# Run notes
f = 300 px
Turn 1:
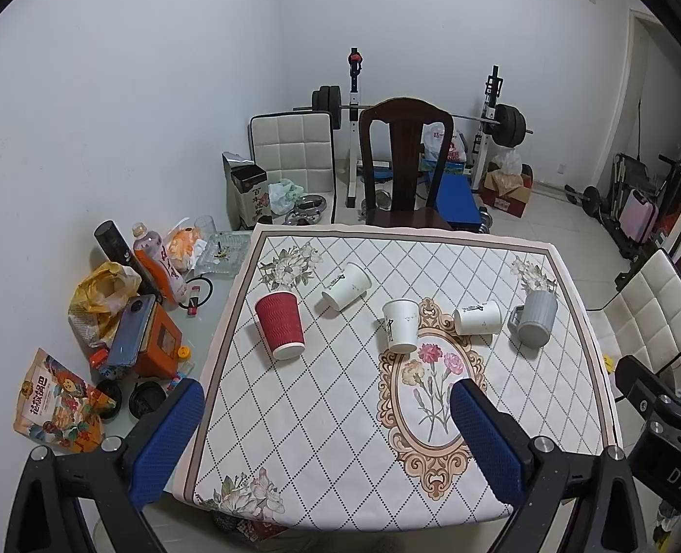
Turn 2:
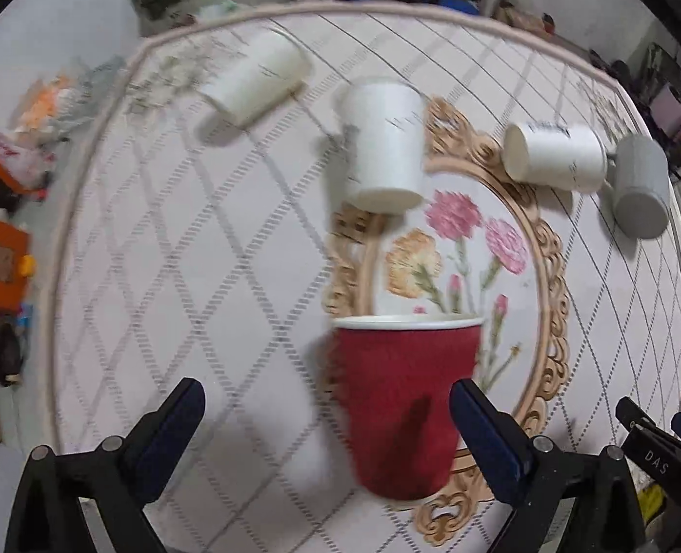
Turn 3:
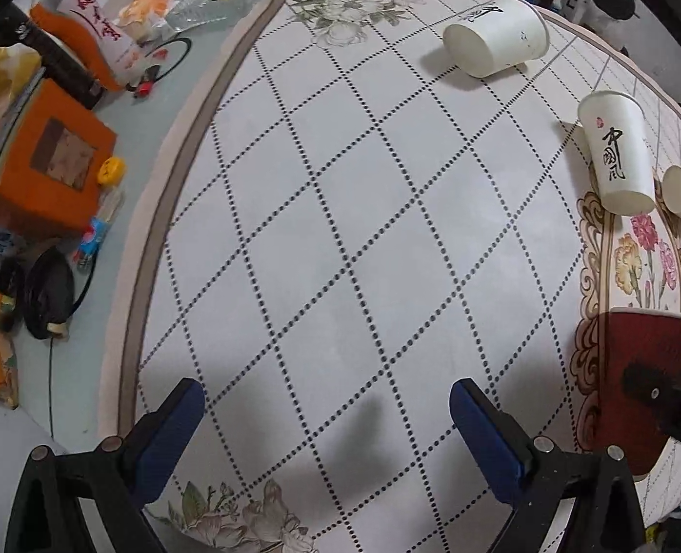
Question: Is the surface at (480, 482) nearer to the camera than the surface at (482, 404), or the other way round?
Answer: the surface at (482, 404)

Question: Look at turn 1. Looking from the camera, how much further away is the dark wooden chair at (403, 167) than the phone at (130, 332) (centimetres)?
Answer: approximately 83cm

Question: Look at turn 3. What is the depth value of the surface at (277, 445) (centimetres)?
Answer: approximately 16cm

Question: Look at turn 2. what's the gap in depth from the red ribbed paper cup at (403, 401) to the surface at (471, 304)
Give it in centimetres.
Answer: approximately 8cm

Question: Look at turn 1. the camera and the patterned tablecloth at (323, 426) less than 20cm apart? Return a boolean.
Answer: false

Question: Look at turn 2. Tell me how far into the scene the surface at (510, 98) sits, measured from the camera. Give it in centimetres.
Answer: approximately 26cm

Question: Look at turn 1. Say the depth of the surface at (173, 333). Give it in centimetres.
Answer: approximately 56cm

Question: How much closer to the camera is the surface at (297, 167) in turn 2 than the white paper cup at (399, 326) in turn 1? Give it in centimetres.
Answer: 29cm

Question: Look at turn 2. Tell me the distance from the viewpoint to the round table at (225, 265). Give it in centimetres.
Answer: approximately 22cm

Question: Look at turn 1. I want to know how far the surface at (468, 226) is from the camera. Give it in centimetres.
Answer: approximately 169cm

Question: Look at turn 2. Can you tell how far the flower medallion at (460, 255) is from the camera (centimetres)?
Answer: approximately 22cm

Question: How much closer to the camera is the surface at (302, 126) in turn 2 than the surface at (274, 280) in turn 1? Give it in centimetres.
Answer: 44cm

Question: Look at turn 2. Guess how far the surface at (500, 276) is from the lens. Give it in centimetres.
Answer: approximately 22cm

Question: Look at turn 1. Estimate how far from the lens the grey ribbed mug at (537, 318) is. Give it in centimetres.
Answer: approximately 51cm

